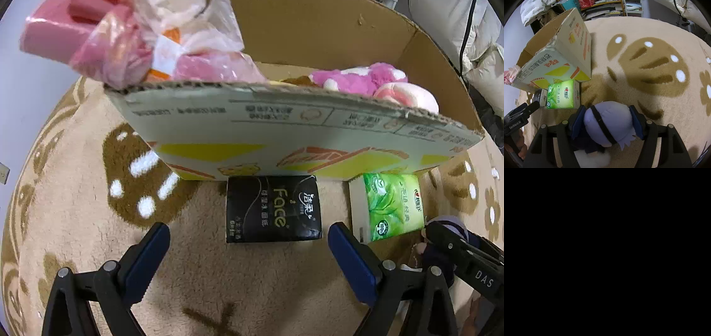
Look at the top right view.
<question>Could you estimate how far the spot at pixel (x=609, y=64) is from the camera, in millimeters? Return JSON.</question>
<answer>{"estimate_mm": 159}</answer>
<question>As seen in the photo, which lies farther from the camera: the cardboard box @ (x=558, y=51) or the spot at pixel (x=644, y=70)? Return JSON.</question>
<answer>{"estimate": "spot at pixel (x=644, y=70)"}</answer>
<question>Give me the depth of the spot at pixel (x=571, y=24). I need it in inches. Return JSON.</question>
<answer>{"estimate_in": 3.6}</answer>
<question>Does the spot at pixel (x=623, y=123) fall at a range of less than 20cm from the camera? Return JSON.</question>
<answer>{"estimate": true}</answer>
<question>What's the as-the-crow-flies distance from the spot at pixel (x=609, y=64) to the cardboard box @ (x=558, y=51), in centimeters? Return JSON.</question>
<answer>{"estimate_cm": 10.4}</answer>
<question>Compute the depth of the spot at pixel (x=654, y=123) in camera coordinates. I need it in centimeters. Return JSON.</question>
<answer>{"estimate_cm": 6.4}</answer>
